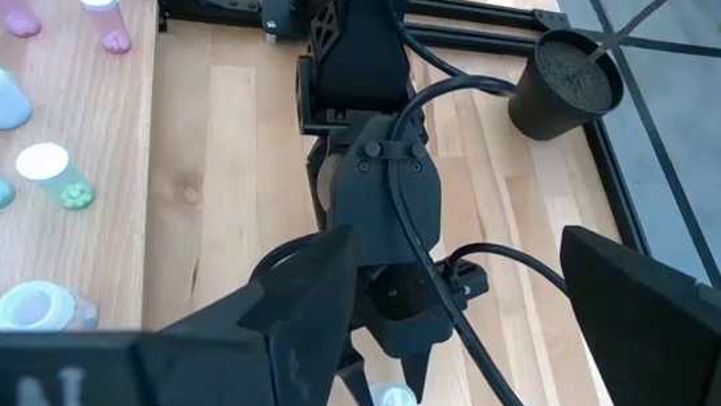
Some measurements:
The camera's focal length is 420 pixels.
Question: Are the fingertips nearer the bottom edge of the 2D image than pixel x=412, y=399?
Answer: No

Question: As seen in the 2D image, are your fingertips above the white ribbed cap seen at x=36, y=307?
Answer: Yes

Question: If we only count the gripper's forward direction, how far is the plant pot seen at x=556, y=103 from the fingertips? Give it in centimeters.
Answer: 38.9 centimeters

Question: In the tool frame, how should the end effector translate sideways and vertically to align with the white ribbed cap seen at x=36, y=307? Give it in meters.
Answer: Left by 0.234 meters and down by 0.101 meters

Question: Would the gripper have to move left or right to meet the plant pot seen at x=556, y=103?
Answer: Right

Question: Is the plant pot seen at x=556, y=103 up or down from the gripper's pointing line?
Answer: Down

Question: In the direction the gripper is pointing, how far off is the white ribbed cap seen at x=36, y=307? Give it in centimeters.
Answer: 10.3 centimeters

